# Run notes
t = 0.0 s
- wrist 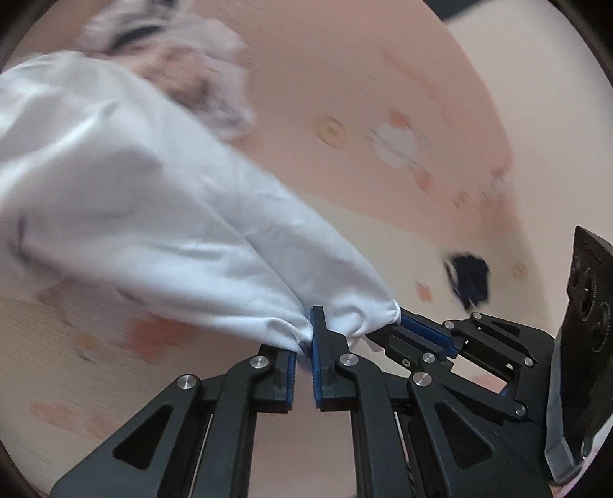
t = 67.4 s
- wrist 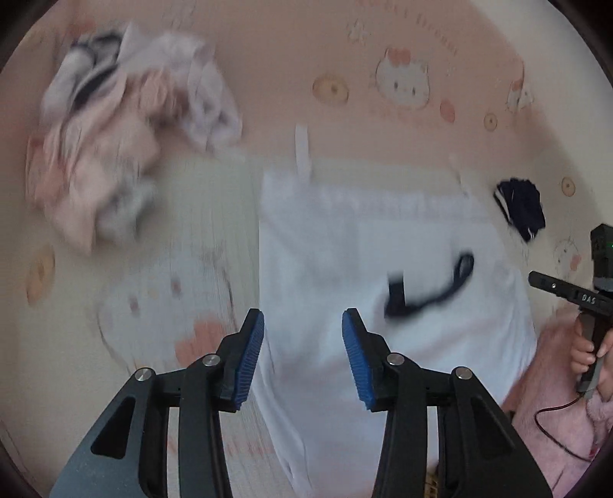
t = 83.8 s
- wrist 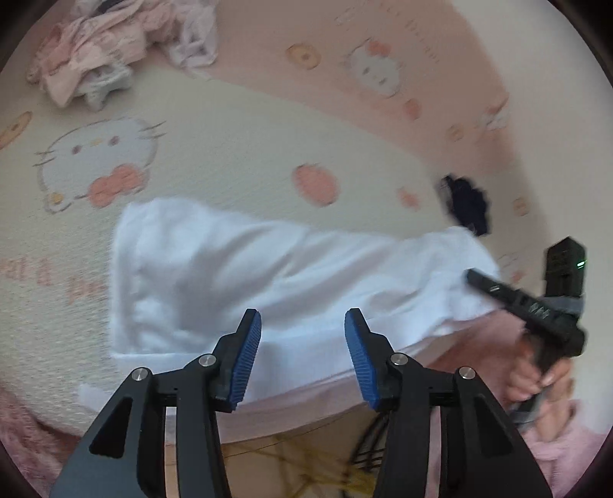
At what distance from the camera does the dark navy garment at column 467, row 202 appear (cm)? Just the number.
47.5
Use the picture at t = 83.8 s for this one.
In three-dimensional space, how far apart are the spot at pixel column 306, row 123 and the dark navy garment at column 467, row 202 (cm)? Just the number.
44.9
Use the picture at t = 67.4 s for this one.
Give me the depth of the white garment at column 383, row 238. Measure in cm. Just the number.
25.3
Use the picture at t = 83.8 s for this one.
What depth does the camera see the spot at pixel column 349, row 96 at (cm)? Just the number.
38.8
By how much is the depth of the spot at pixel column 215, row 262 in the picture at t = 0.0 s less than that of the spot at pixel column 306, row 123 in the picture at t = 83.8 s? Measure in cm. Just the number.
19.3
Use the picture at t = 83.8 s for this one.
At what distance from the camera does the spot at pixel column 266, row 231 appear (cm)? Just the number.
17.7
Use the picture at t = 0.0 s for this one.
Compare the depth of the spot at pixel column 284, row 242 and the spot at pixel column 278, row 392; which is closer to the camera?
spot at pixel column 278, row 392
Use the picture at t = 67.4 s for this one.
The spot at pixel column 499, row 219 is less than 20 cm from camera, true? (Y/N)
N.
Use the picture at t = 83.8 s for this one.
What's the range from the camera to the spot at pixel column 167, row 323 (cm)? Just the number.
12.7
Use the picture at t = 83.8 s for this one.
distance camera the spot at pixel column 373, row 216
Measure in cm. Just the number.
28.3
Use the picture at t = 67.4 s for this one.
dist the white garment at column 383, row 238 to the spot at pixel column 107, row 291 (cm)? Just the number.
29.0
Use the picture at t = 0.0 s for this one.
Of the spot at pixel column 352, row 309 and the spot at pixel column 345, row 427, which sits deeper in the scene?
spot at pixel column 345, row 427
